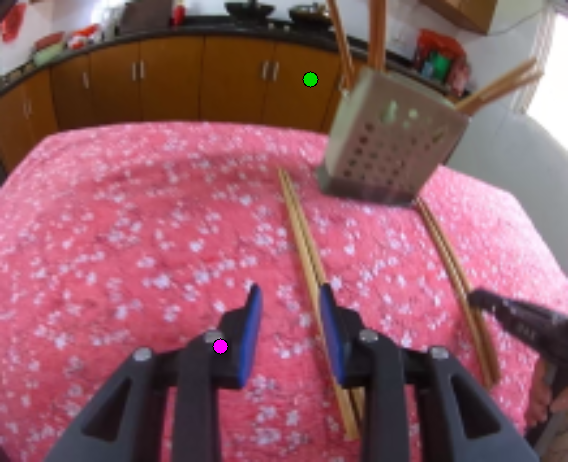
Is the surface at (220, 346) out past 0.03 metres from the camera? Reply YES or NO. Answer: YES.
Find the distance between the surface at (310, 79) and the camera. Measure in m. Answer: 1.167
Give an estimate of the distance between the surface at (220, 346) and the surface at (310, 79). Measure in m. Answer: 1.430
